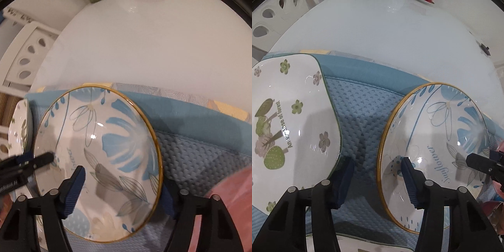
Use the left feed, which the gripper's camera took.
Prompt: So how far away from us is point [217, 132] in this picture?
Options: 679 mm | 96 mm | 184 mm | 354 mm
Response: 96 mm

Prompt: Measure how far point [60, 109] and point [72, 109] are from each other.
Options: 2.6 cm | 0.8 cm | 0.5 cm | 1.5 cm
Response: 2.6 cm

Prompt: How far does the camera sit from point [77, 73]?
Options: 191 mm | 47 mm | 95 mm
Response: 191 mm

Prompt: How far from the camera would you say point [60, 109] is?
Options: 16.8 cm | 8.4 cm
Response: 16.8 cm

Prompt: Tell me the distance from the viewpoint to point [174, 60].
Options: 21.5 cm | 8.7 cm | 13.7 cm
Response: 13.7 cm

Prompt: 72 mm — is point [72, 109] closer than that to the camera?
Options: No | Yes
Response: No

